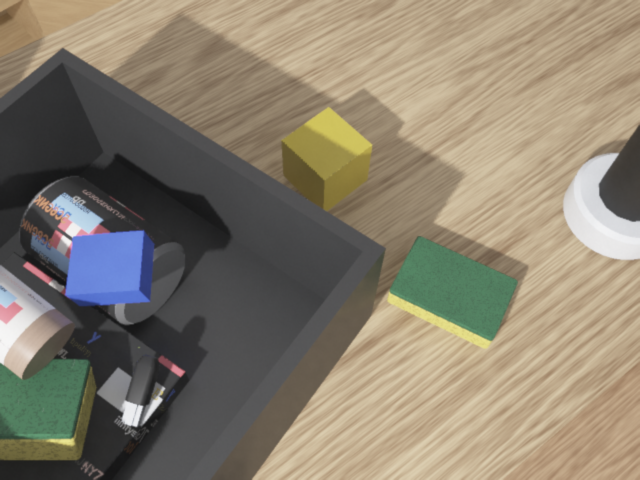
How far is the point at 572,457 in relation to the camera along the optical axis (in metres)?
1.15

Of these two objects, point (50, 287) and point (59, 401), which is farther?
point (50, 287)

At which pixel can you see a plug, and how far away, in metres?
[140,389], 0.465 metres

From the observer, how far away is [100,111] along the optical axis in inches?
21.27

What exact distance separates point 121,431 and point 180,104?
12.58 inches

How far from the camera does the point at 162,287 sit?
52.1 centimetres

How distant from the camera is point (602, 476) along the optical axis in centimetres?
113.9

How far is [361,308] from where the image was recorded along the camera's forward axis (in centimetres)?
48.4

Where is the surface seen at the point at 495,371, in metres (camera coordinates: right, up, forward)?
(0.138, -0.103, 0.523)

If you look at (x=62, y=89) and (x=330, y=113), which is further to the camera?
(x=330, y=113)

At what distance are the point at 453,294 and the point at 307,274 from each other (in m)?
0.12

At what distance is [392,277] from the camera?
561 millimetres

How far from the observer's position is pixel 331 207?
0.59 metres

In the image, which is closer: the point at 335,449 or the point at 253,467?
the point at 253,467

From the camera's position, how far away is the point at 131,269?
45.1cm

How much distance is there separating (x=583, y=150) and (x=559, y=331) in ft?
0.62

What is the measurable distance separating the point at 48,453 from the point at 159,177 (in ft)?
0.79

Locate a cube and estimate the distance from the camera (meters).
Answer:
(326, 159), 0.551 meters

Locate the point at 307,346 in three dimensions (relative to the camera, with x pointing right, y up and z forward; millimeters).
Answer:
(-8, -65, 405)
